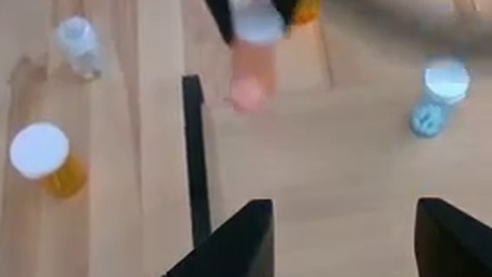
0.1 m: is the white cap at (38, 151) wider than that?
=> no
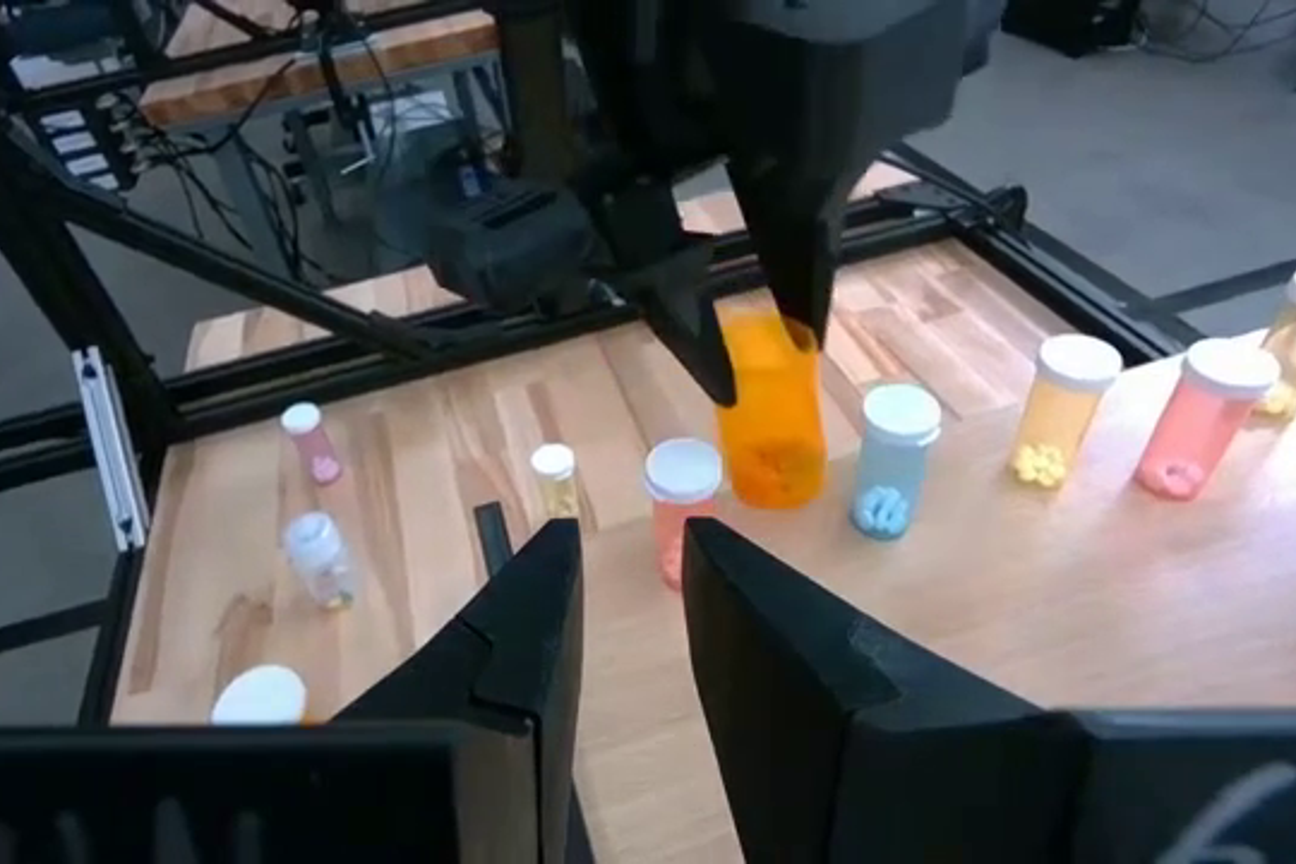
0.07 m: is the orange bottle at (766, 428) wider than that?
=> no
